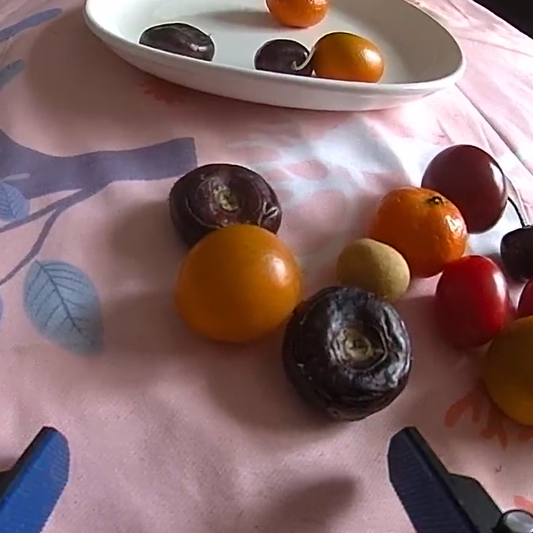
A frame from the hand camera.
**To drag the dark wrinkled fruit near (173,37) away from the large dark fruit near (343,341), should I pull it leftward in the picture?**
Yes

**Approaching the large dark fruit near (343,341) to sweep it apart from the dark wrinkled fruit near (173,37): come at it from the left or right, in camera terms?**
Left

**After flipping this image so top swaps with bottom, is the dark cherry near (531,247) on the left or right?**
Right

